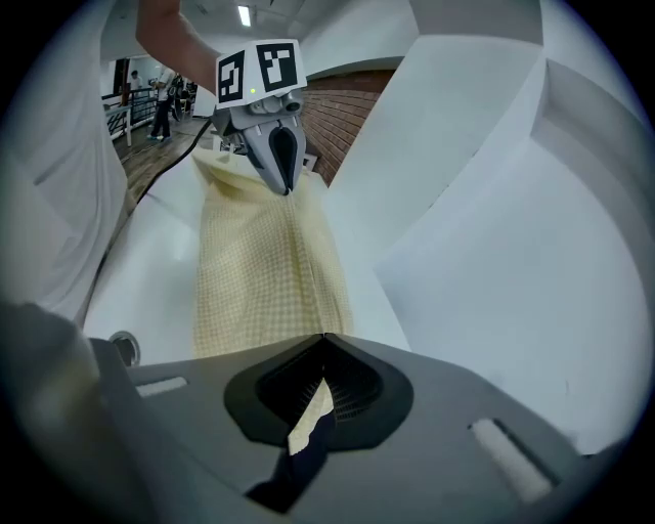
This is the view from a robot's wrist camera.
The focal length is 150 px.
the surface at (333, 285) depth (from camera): 32 cm
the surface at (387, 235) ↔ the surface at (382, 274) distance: 11 cm
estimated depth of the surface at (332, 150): 96 cm
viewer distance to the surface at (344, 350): 8 cm
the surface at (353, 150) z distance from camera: 49 cm
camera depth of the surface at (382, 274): 41 cm
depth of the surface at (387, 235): 38 cm
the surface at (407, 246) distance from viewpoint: 35 cm
